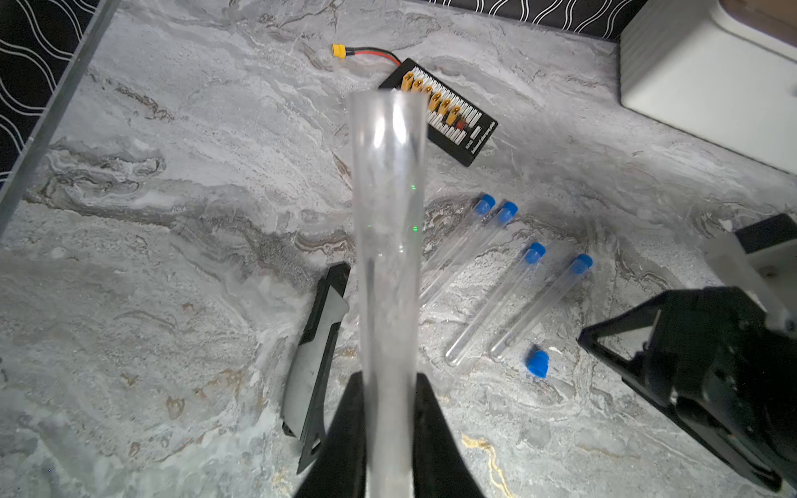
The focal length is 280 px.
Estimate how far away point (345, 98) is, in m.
0.35
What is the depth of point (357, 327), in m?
0.27
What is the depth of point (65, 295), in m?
0.23
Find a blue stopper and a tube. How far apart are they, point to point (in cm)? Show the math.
Blue stopper: at (538, 364), depth ≈ 27.2 cm
Tube: at (552, 296), depth ≈ 30.5 cm
Gap in the image plane ≈ 6.4 cm
Depth gap = 30.5 − 27.2 = 3.3 cm
Total distance = √(gap in the image plane² + depth gap²) = √(6.4² + 3.3²) = 7.2 cm
